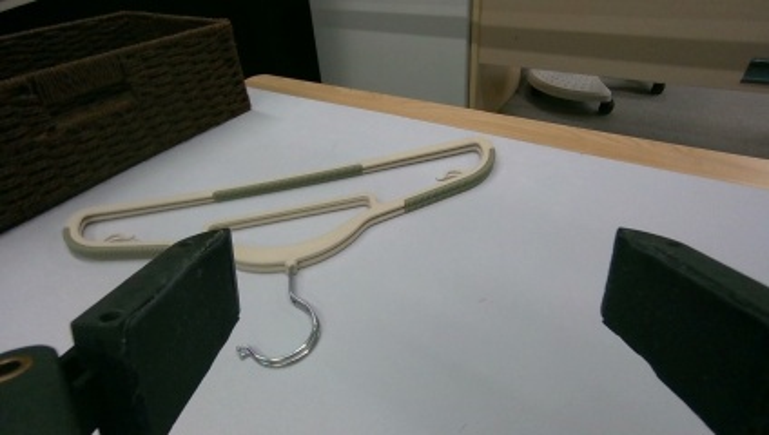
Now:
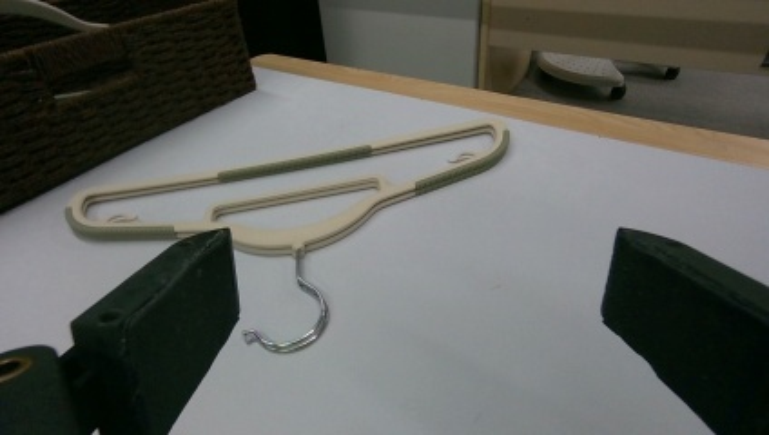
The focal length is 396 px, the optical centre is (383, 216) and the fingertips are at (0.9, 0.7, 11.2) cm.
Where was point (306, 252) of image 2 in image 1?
[299, 269]
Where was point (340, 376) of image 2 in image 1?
[331, 388]
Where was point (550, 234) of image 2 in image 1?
[536, 249]
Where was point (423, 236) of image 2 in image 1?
[413, 252]
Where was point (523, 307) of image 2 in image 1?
[513, 319]
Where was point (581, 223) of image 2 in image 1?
[565, 238]
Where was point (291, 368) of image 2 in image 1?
[284, 382]
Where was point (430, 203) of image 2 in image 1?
[420, 220]
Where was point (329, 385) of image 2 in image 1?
[321, 397]
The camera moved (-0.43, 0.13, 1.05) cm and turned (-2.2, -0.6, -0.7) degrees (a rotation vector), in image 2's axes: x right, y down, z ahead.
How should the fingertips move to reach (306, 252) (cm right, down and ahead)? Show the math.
In image 1: (299, 269)
Lens distortion: small
With the camera's turn undone = (299, 269) rotated by (2.2, 0.6, 0.7) degrees = (303, 253)
Shift in x = 303 - 306 = -3 px, too small to triangulate
Estimated depth ~ 29.7 cm
Right of the camera = (x - centre x) * depth / focal length = (306 - 383) * 29.7 / 396 = -5.8 cm
Down from the camera = (y - centre y) * depth / focal length = (252 - 216) * 29.7 / 396 = 2.7 cm
Offset = (right, down, depth) - fingertips = (-5.8, 2.7, 29.7) - (0.9, 0.7, 11.2) = (-6.7, 2.0, 18.5) cm
Between the fingers? no
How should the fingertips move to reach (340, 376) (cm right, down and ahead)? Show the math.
In image 1: (331, 388)
Lens distortion: small
With the camera's turn undone = (331, 388) rotated by (2.2, 0.6, 0.7) degrees = (334, 369)
Shift in y = 369 - 376 = -7 px, too small to triangulate
Estimated depth ~ 21.9 cm
Right of the camera = (x - centre x) * depth / focal length = (340 - 383) * 21.9 / 396 = -2.4 cm
Down from the camera = (y - centre y) * depth / focal length = (376 - 216) * 21.9 / 396 = 8.8 cm
Offset = (right, down, depth) - fingertips = (-2.4, 8.8, 21.9) - (0.9, 0.7, 11.2) = (-3.3, 8.1, 10.7) cm
Between the fingers? no
